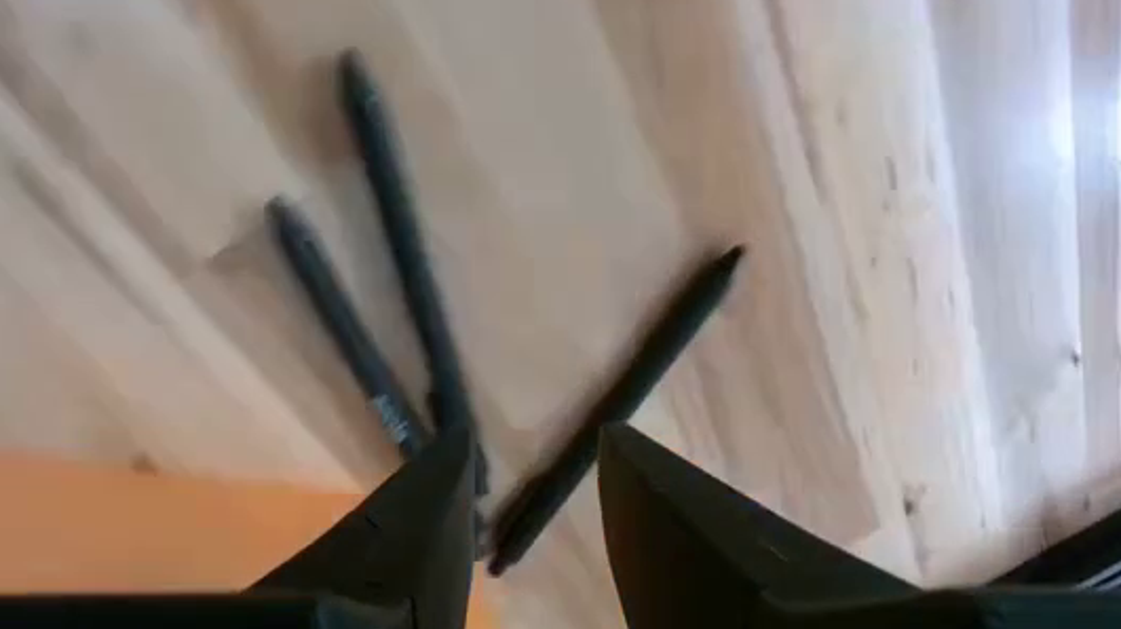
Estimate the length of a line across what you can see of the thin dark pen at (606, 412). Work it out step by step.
Real span ≈ 14.4 cm
Edge pixels: (490, 563), (736, 246)
Span in the image = √((736 − 490)² + (563 − 246)²) = 401 px
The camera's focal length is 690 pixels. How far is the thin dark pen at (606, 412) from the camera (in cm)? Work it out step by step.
Depth = focal length × real span / span in the image = 690 × 14.4 / 401 = 24.8 cm
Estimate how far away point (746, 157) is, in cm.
21.0
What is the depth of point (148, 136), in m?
0.17
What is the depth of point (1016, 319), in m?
0.28
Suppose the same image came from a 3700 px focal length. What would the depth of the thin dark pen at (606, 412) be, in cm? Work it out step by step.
Depth = focal length × real span / span in the image = 3700 × 14.4 / 401 = 132.9 cm
